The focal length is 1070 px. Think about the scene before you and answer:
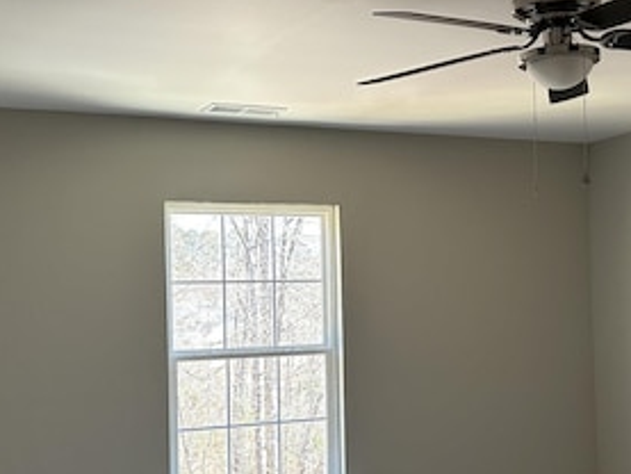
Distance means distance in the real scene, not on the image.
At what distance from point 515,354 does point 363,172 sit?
4.06 ft

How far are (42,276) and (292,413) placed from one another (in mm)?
1309

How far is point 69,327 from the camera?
4642 millimetres

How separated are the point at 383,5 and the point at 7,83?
66.9 inches

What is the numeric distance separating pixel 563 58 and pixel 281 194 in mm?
2455

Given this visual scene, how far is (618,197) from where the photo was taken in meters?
5.44

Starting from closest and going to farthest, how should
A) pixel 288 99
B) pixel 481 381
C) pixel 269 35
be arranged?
pixel 269 35
pixel 288 99
pixel 481 381

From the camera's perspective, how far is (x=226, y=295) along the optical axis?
16.5ft

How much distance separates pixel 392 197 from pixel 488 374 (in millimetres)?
1031

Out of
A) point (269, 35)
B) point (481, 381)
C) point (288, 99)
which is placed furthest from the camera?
point (481, 381)

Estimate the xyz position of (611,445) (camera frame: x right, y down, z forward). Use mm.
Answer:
(1558, 1097, 5473)

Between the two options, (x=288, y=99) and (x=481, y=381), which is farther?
(x=481, y=381)

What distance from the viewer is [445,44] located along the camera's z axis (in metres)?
3.46

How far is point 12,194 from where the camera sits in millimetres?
4604

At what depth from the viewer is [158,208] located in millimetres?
4808

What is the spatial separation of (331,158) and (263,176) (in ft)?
1.17

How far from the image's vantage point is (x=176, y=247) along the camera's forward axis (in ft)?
16.3

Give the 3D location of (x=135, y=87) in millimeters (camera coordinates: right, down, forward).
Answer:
(-670, -558, 4184)

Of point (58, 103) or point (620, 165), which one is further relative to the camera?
point (620, 165)

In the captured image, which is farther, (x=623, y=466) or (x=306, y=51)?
(x=623, y=466)

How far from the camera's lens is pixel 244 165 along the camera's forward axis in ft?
16.3

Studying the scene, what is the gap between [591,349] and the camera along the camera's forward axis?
561 centimetres

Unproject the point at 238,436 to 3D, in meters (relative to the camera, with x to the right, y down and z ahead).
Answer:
(-0.35, 0.92, 4.97)
